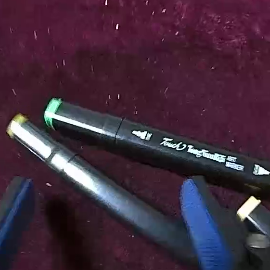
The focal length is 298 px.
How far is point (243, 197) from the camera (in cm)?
12.1
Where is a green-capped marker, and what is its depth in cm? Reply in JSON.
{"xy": [189, 160], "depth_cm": 12.1}
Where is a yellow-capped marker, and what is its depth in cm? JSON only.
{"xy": [72, 168], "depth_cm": 12.5}
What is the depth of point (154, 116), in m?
0.15
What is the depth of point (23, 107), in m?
0.16
